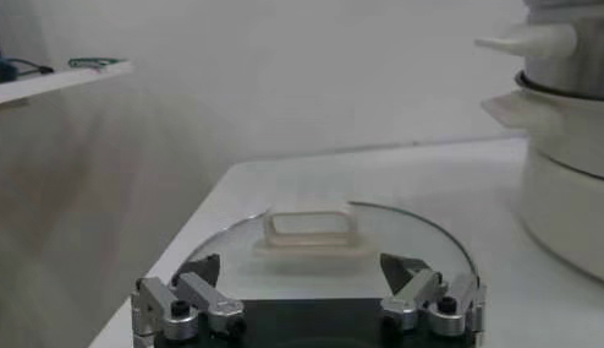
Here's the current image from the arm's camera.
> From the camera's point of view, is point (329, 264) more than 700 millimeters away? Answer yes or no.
no
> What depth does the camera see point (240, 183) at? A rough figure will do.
around 65 centimeters
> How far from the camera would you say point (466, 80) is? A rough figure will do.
around 66 centimeters
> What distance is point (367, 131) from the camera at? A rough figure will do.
around 71 centimeters
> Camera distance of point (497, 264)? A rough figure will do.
around 37 centimeters
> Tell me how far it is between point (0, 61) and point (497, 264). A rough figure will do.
around 58 centimeters
